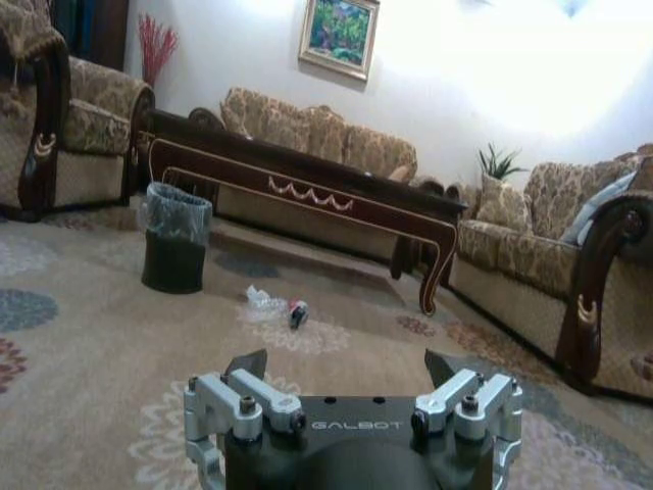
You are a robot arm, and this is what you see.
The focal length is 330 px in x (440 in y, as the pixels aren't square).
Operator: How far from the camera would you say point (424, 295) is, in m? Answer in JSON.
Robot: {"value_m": 1.843}
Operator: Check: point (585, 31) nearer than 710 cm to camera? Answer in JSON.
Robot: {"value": true}
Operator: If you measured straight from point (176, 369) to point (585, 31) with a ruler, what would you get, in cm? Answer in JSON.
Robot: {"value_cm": 452.0}
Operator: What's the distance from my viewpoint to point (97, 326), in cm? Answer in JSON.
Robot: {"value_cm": 89.1}
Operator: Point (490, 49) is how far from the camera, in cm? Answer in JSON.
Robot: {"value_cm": 369.4}
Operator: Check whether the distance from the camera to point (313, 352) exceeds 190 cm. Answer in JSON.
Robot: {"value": false}
